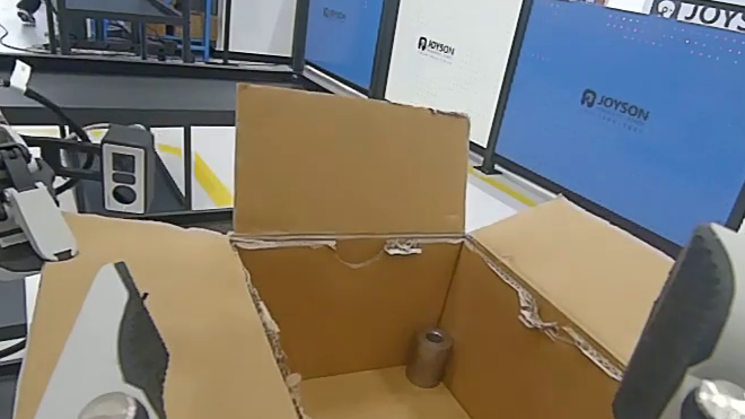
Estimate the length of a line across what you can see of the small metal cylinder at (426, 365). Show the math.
Actual size ≈ 6.0 cm
Edges: (420, 386), (438, 328)
Size in pixels = sqrt((438 - 420)^2 + (386 - 328)^2) = 61 px
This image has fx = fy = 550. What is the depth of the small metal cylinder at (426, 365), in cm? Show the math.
Distance = focal length * actual size / size in pixels = 550 * 6.0 / 61 = 54.1 cm
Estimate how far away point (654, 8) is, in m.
2.491
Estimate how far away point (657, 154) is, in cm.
253.4
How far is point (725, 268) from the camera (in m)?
0.082
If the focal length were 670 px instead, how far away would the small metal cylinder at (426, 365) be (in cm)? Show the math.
Distance = focal length * actual size / size in pixels = 670 * 6.0 / 61 = 65.9 cm
